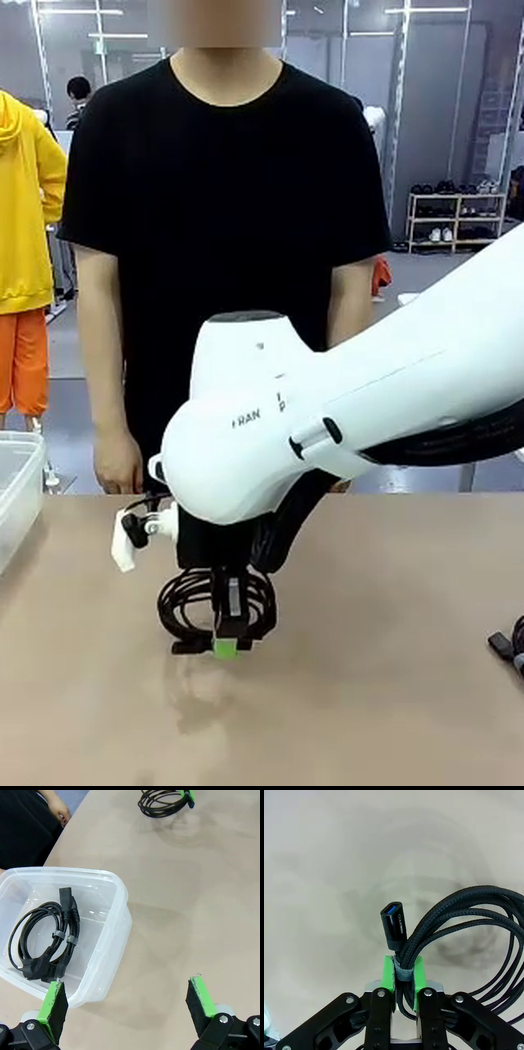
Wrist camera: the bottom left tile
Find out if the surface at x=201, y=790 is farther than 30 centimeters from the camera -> Yes.
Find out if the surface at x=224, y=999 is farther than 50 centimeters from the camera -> No.
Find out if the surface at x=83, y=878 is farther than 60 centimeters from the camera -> No.
